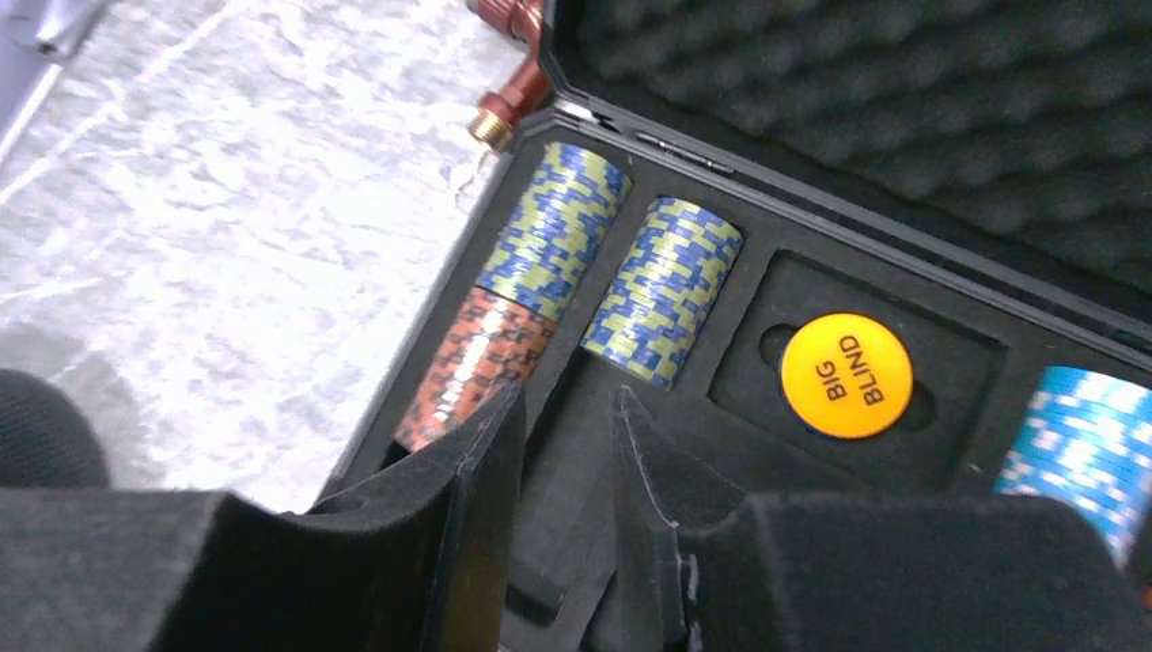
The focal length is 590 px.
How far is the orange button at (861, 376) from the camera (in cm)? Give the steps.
True size: about 4.9 cm
Edge pixels: (781, 376), (912, 376)
Size in the image = 912 - 781 = 131 px
Depth = focal length * true size / size in the image = 590 * 4.9 / 131 = 22.1 cm
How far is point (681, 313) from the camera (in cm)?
21.9
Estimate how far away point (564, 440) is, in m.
0.250
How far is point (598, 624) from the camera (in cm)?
22.2
